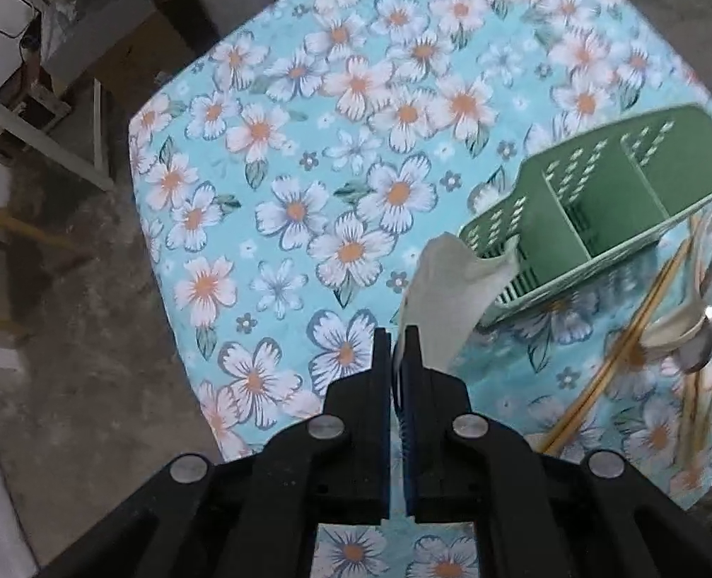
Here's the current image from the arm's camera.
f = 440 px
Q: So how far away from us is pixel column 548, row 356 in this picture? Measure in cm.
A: 31.0
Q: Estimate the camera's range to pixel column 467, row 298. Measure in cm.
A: 15.1
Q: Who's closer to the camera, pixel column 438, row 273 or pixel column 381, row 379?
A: pixel column 381, row 379
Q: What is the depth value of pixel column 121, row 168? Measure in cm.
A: 107.3
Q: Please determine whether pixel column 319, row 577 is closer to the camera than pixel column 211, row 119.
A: Yes
